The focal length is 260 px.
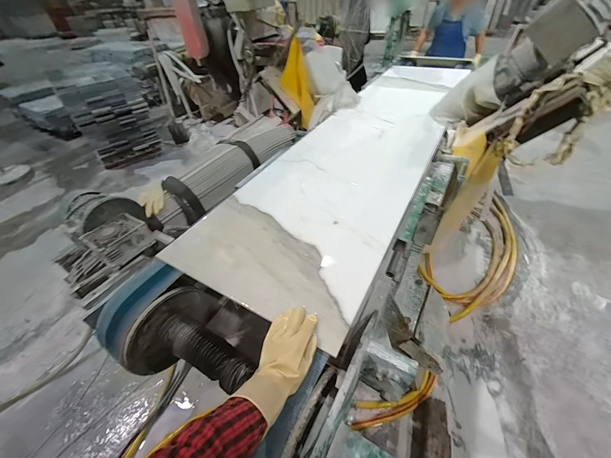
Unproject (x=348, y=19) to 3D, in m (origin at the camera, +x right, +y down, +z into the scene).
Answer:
(0.353, -1.709, 2.123)

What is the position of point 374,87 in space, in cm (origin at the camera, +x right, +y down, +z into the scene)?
(48.6, -100.5, 185.0)

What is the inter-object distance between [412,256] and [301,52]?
1268mm

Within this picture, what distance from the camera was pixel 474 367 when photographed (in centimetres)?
122.1

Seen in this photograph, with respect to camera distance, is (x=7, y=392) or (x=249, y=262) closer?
(x=249, y=262)

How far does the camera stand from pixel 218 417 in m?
0.33

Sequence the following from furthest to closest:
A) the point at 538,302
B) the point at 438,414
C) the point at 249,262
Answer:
the point at 538,302
the point at 438,414
the point at 249,262

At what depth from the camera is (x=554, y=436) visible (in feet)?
3.37

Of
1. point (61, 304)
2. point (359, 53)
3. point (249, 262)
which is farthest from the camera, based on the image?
point (359, 53)

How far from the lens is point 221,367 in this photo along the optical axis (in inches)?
26.12

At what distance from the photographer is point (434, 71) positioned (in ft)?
6.94

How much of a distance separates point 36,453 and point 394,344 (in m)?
1.51

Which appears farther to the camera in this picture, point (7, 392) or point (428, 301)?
point (7, 392)

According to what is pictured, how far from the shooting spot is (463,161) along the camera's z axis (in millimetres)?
1148

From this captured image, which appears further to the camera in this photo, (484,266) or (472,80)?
(484,266)

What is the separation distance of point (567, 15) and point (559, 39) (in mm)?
68

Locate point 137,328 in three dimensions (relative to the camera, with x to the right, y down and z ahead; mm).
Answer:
(-430, 256, 669)

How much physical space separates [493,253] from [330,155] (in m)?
1.29

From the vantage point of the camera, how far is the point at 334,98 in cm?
153.7

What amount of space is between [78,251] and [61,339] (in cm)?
72.6

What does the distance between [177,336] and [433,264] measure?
1.43m

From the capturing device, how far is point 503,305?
1.39 meters

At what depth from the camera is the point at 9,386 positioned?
1.22 metres
